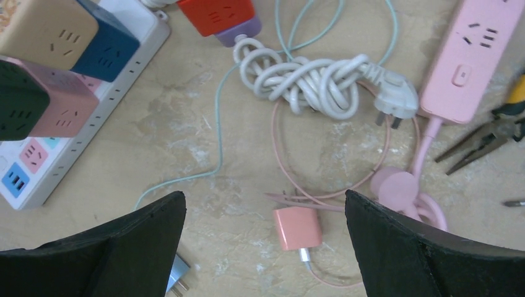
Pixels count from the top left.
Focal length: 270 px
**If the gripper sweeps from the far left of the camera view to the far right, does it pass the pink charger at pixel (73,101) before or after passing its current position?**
before

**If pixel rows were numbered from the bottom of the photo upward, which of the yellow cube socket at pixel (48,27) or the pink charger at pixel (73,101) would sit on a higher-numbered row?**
the yellow cube socket

